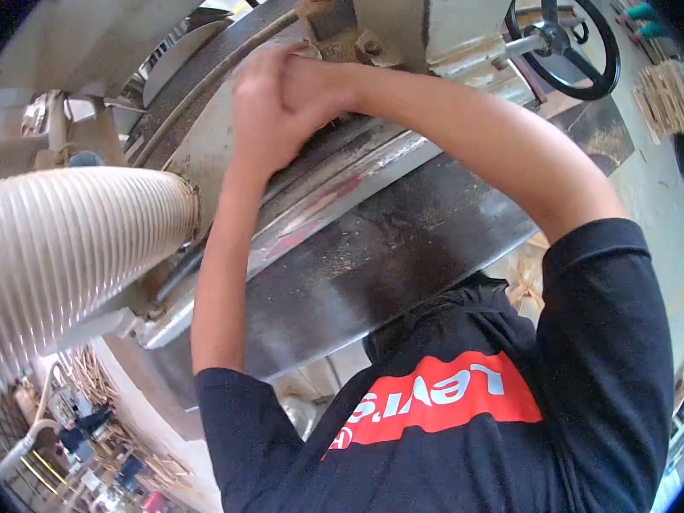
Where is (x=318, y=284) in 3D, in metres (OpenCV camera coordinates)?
(-0.049, 0.057, 0.533)

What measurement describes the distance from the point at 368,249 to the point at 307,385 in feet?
4.687

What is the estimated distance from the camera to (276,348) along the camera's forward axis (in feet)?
1.891

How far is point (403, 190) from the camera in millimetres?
471

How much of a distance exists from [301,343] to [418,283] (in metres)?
0.289

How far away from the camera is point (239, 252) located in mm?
269

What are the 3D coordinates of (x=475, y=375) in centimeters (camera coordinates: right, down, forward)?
(11.5, 10.1, 18.9)

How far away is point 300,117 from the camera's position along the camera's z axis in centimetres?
21.7

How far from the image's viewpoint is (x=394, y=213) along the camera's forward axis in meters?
0.485

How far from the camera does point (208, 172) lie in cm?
32.2

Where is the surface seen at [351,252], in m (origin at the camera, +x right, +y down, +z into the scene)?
(0.017, -0.007, 0.510)

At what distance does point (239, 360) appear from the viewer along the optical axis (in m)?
0.278

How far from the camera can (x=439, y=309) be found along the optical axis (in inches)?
16.97

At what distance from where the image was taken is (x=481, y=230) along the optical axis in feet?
1.501
